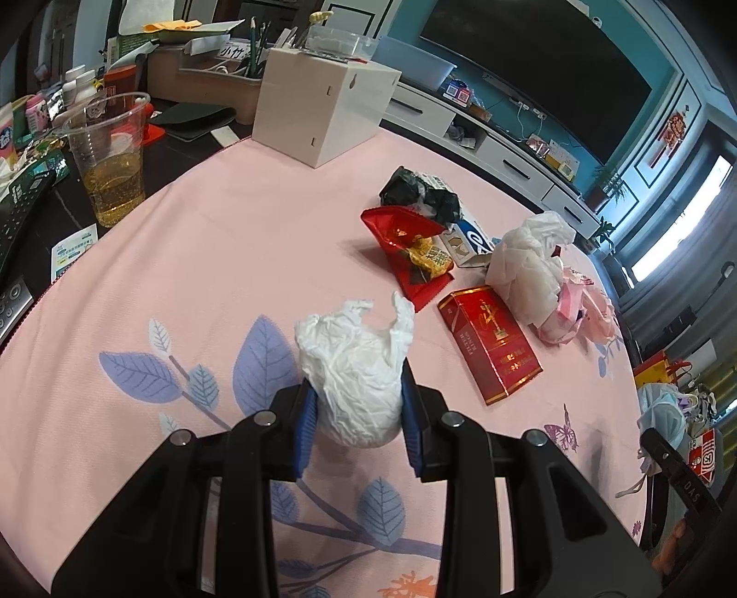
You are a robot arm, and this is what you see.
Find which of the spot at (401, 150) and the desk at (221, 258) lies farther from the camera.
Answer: the spot at (401, 150)
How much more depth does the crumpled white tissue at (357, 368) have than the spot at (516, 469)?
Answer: 40 mm
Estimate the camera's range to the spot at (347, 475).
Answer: 128 mm
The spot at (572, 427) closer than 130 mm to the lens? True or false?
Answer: false
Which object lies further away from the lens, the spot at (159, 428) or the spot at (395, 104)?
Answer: the spot at (395, 104)
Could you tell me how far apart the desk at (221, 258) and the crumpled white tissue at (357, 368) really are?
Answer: 135 mm
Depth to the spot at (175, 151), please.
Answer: 231 mm
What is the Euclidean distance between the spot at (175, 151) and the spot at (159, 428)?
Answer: 274 mm
